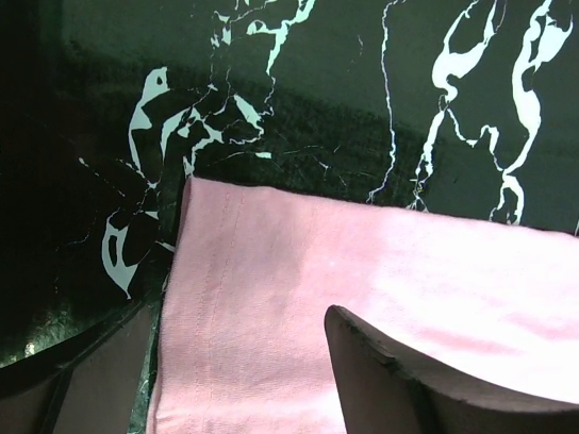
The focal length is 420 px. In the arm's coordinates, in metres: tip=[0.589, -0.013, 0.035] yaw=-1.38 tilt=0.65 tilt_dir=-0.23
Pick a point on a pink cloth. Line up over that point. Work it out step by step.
Pink cloth: at (246, 430)
Spot straight below the gripper: (222, 295)
Gap right in the picture ≈ 0.011 m
Gap up in the picture ≈ -0.067 m
Picture right, in the arm's axes = (cos(yaw), sin(yaw)) = (cos(-1.38), sin(-1.38)) = (0.190, -0.982)
Picture up, in the arm's axes = (-sin(yaw), cos(yaw)) = (0.982, 0.190)
Move = gap right × picture right + gap up × picture up = 0.011 × (0.190, -0.982) + (-0.067) × (0.982, 0.190) = (-0.064, -0.024) m
Goal = tip + move = (0.589, -0.013) + (-0.064, -0.024) = (0.525, -0.037) m
Length of the move = √((-0.064)² + (-0.024)²) = 0.068 m
Lined up before moving (within 0.02 m)? 0.068 ≥ 0.02, so no
